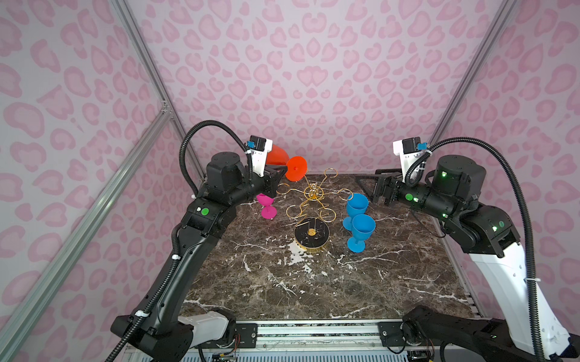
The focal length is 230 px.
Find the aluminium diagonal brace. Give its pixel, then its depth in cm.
(76, 235), 55.2 cm
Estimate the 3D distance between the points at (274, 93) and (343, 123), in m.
0.34
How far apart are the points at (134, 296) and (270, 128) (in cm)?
83.7
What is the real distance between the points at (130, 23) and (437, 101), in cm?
116.2
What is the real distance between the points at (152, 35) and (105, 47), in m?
0.17
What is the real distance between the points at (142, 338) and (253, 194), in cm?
32.2
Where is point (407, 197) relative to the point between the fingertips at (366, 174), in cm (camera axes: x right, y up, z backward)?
5.8, -5.5, 9.5
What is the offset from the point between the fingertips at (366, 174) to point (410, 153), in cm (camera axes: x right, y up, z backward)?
5.8, 3.5, 10.9
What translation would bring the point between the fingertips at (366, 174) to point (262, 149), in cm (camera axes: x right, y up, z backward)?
-25.6, 5.7, 4.2
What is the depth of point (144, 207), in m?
0.84
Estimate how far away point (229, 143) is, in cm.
111.8
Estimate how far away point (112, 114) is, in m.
0.70
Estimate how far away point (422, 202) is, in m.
0.46
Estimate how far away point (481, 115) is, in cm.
84.8
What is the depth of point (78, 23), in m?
0.58
